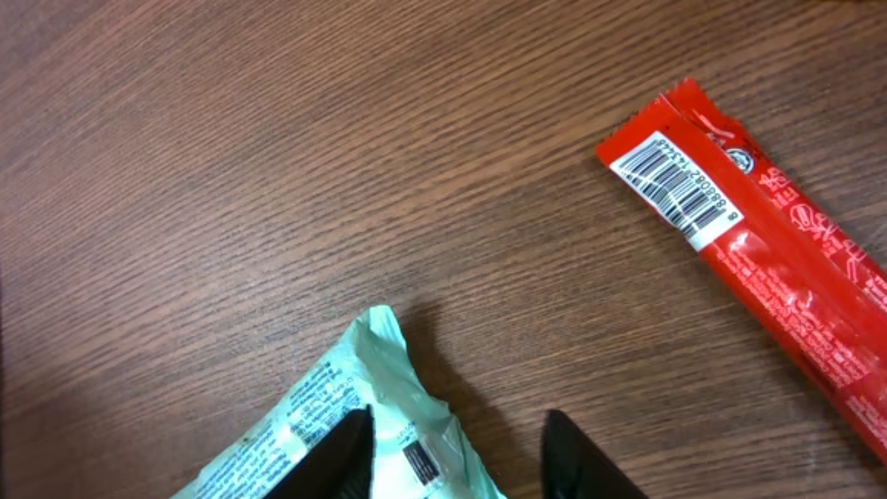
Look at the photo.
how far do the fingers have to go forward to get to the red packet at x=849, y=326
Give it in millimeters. 24 mm
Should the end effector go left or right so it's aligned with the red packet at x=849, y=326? right
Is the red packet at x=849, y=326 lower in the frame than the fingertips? no
